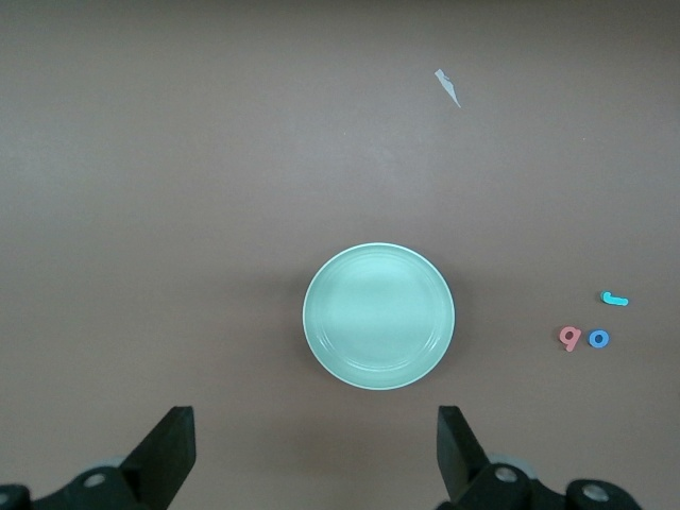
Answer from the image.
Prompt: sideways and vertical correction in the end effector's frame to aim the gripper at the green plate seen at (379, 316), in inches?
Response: Right: 2in, then down: 2in.

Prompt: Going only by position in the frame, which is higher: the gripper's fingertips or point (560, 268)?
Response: Point (560, 268).

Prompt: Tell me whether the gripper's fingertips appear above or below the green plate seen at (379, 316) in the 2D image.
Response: Below.

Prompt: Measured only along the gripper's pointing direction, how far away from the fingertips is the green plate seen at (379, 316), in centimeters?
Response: Roughly 39cm.

